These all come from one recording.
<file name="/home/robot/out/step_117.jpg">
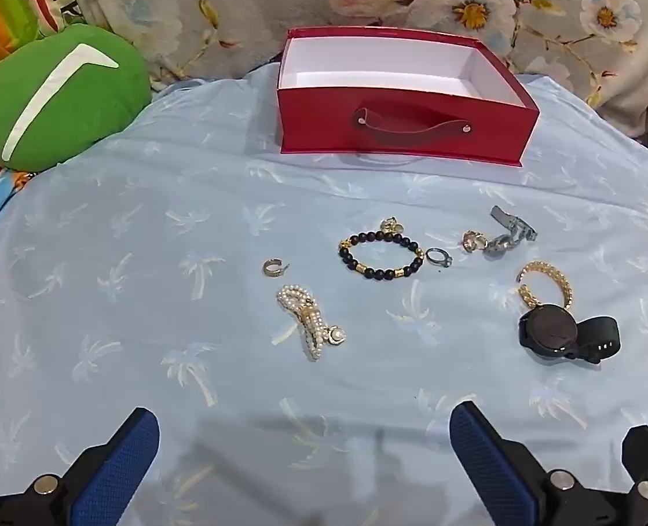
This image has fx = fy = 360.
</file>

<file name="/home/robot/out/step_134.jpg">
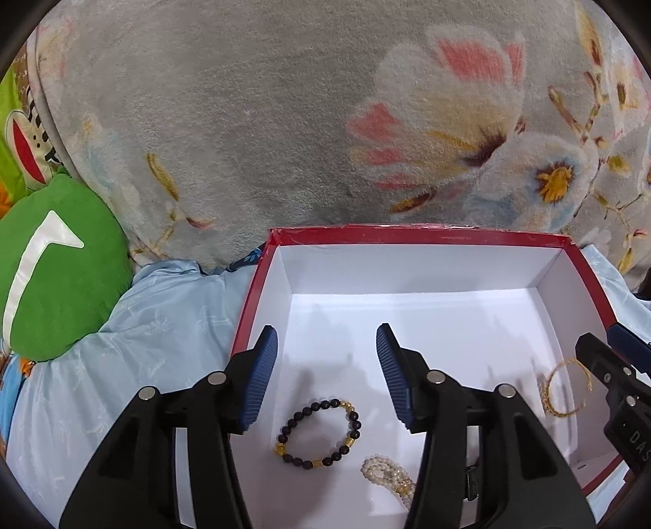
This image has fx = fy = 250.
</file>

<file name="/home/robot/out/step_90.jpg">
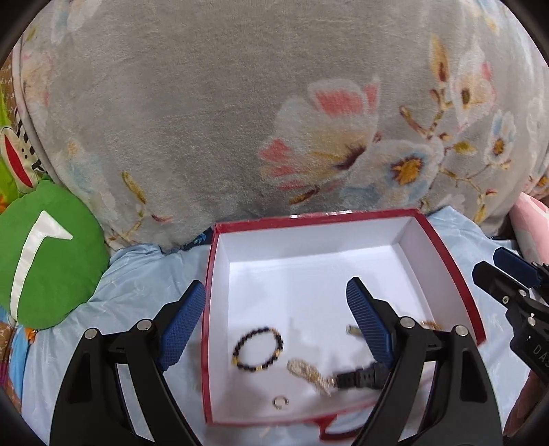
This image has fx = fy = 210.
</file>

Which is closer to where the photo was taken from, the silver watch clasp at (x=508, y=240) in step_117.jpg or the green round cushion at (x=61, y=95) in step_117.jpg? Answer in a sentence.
The silver watch clasp is in front.
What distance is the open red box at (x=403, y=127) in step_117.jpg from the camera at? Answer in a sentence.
Its depth is about 15.8 in.
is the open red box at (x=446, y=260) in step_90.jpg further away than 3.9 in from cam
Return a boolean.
true
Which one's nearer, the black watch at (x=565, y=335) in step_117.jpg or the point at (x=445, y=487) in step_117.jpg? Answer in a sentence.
The point at (x=445, y=487) in step_117.jpg is closer.
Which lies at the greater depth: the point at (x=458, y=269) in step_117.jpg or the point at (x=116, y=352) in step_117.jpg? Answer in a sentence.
That's the point at (x=458, y=269) in step_117.jpg.
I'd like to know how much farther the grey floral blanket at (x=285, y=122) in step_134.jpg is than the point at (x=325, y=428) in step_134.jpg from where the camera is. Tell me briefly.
1.1 in behind.
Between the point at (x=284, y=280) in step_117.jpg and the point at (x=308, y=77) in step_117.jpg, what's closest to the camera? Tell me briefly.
The point at (x=284, y=280) in step_117.jpg, it seems.
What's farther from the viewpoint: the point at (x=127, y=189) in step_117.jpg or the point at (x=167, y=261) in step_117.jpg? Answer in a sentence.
My answer is the point at (x=127, y=189) in step_117.jpg.
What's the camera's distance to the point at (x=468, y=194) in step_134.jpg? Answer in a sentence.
The depth is 9.7 in.
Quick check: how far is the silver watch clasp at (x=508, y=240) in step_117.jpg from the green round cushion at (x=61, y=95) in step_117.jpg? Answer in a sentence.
It's about 27.7 in.
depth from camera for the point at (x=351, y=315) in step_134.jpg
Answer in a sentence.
It's 9.7 in away.
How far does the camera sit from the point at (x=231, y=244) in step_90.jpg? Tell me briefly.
Approximately 12.1 in.
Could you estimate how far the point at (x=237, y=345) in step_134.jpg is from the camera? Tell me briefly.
Approximately 5.4 in.
